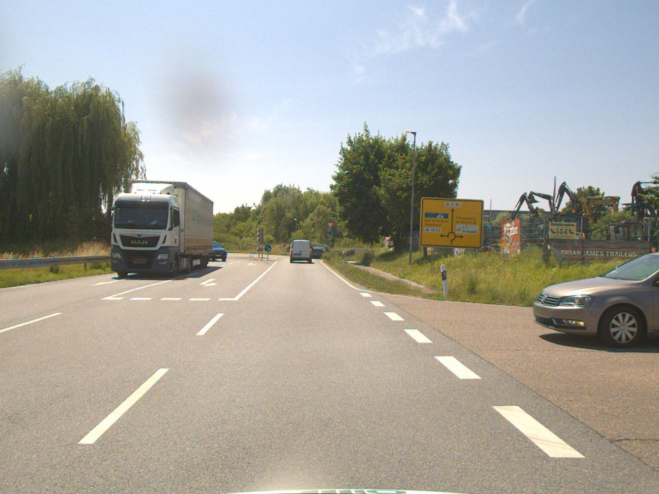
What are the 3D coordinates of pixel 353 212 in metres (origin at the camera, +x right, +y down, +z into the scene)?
(2.07, -2.84, 57.23)

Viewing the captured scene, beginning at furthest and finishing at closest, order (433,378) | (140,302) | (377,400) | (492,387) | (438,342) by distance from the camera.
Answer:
(140,302)
(438,342)
(433,378)
(492,387)
(377,400)

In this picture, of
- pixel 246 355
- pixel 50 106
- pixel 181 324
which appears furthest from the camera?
pixel 50 106

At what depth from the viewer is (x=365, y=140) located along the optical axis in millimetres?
58723

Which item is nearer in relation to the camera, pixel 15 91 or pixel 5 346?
pixel 5 346

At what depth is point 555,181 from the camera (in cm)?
5703

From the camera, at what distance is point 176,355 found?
29.0 feet

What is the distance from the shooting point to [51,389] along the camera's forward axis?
22.4ft

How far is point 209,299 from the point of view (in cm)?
1691

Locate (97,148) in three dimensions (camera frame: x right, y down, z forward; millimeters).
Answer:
(-17881, -7200, 50881)

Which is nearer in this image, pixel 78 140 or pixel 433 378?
pixel 433 378

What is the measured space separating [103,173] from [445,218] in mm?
30161

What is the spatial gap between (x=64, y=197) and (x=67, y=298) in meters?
36.6

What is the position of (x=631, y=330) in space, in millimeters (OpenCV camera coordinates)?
(4491, 1187, 9973)

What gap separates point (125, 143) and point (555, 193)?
118 ft

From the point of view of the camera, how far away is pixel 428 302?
17196mm

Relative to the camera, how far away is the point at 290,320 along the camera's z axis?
1286cm

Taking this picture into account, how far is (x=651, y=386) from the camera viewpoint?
7244 millimetres

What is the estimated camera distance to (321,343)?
33.0ft

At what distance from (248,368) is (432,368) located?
2.24 metres

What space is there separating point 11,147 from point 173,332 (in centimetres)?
4612

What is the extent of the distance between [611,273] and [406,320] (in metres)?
3.85

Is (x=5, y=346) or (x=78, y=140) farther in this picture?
(x=78, y=140)
